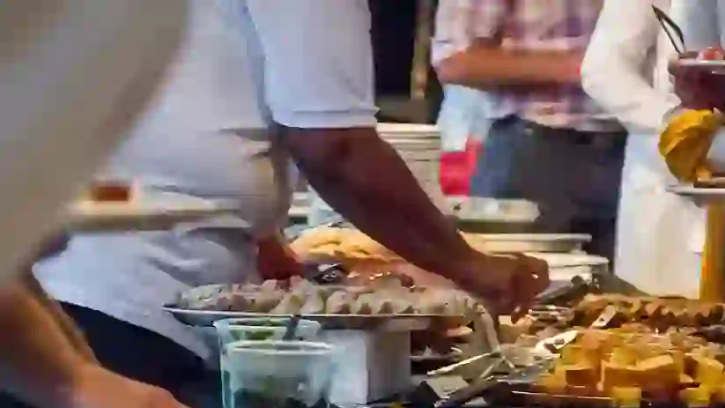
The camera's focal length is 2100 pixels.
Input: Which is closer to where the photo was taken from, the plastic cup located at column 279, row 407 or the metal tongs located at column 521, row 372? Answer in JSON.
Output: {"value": "plastic cup"}
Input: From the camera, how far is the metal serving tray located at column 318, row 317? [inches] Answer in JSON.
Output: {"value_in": 95.3}
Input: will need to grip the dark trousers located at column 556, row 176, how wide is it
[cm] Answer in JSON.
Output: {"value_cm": 33.6}
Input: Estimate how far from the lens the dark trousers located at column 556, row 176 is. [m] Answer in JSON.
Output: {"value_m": 4.694}
